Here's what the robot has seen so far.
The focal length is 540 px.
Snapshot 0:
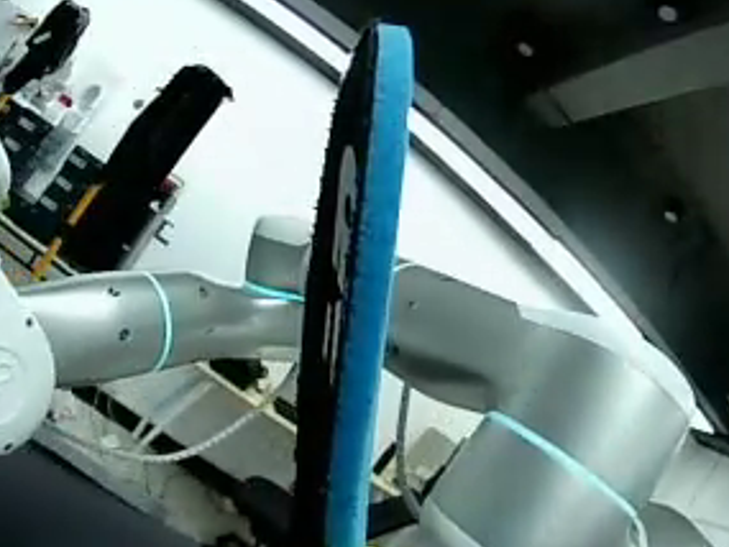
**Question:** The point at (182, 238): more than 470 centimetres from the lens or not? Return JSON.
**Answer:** {"estimate": false}

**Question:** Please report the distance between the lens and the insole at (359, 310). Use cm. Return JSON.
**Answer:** {"estimate_cm": 9}

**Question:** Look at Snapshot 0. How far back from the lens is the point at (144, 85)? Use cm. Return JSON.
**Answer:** {"estimate_cm": 297}

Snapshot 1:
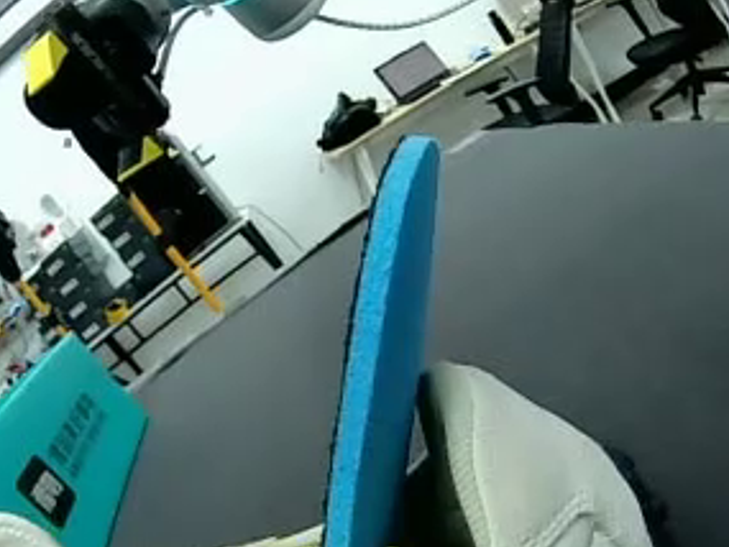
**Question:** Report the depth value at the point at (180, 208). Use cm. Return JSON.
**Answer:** {"estimate_cm": 248}

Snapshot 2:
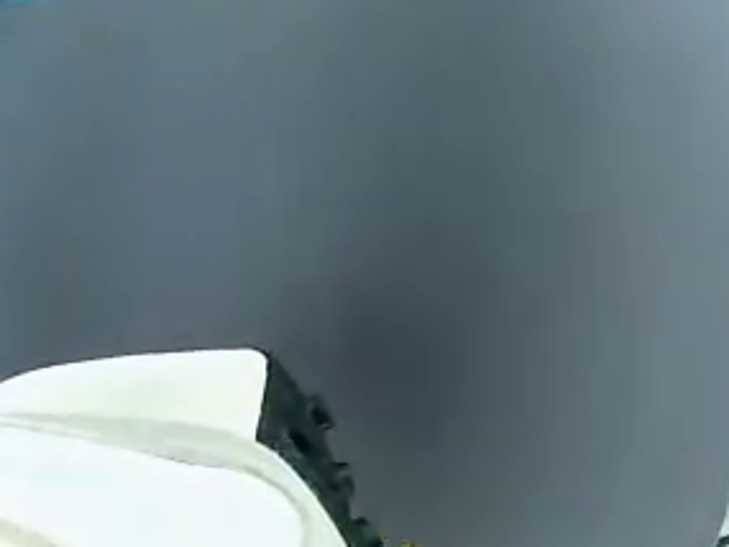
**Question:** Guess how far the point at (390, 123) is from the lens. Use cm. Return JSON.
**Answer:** {"estimate_cm": 37}

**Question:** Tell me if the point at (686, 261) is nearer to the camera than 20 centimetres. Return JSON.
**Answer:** {"estimate": false}

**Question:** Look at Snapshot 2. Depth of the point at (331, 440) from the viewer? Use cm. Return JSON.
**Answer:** {"estimate_cm": 36}

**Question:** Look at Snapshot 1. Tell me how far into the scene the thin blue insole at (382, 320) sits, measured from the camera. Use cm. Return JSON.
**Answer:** {"estimate_cm": 11}

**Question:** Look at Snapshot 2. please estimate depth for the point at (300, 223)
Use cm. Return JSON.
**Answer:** {"estimate_cm": 36}

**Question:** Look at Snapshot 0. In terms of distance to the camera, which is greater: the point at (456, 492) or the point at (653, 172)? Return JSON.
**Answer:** {"estimate": "point at (653, 172)"}

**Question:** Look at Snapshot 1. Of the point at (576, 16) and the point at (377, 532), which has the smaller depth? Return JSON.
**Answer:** {"estimate": "point at (377, 532)"}

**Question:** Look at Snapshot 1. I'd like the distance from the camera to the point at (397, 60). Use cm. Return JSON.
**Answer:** {"estimate_cm": 288}

